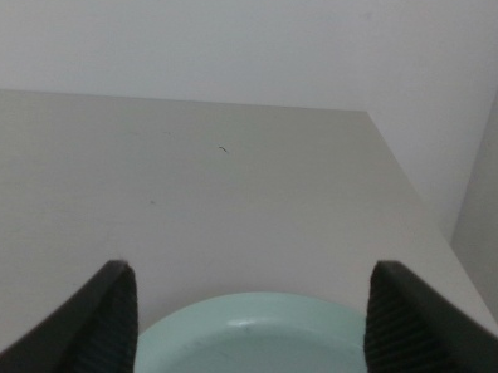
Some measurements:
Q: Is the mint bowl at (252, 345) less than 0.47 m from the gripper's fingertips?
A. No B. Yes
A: B
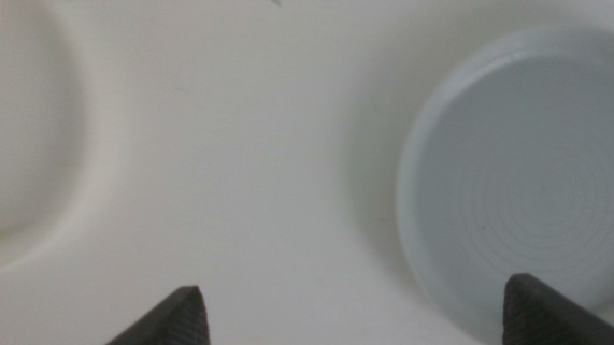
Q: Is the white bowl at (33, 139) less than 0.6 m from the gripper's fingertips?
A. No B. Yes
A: B
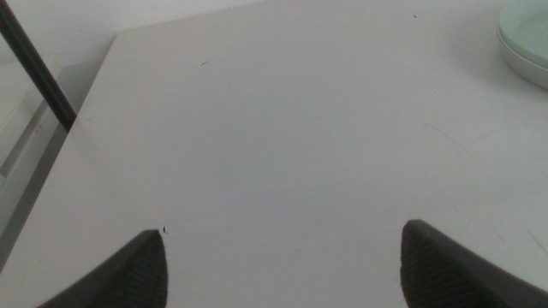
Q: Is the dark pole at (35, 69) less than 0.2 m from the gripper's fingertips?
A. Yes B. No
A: B
